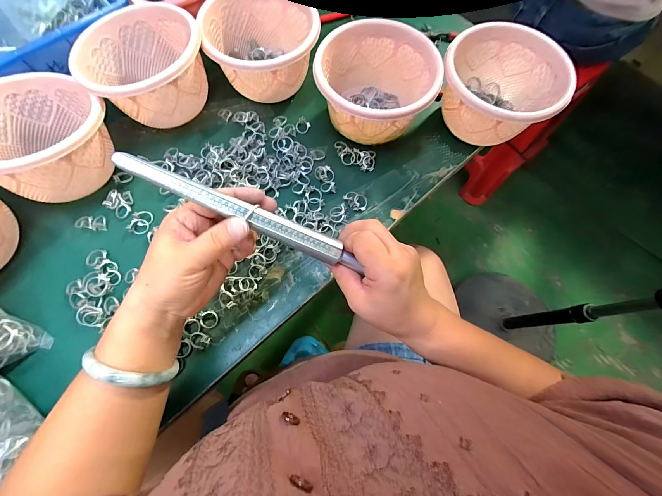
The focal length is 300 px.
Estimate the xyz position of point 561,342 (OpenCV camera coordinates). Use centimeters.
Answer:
(92.9, 38.3, 119.9)

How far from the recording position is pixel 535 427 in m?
0.180

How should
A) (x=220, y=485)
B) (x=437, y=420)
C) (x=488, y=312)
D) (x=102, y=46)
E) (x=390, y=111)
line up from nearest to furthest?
(x=220, y=485) → (x=437, y=420) → (x=390, y=111) → (x=102, y=46) → (x=488, y=312)

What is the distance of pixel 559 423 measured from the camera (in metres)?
0.183

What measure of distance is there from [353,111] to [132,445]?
15.01 inches

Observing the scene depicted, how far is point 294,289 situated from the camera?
0.348m

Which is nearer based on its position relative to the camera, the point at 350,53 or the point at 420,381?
the point at 420,381

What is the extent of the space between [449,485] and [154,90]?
0.440m

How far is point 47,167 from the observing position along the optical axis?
30.0cm

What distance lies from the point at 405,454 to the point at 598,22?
3.316 ft

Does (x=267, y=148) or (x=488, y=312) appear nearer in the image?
(x=267, y=148)

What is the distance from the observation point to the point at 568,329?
1.162 meters

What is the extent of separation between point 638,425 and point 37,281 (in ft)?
1.880

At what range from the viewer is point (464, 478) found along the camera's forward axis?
0.154m

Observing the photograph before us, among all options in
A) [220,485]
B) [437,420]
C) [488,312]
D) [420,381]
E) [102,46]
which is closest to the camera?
[220,485]

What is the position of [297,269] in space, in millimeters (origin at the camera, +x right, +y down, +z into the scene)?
(-40, 25, 356)

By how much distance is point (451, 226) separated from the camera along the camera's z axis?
3.601ft

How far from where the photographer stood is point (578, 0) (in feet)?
2.250

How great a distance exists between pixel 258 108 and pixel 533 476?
475 millimetres

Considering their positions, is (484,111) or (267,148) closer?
(484,111)

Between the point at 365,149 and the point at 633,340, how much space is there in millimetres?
1303

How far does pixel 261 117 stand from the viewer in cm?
42.3

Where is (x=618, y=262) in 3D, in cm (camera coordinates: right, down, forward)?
(94.9, 4.8, 98.0)
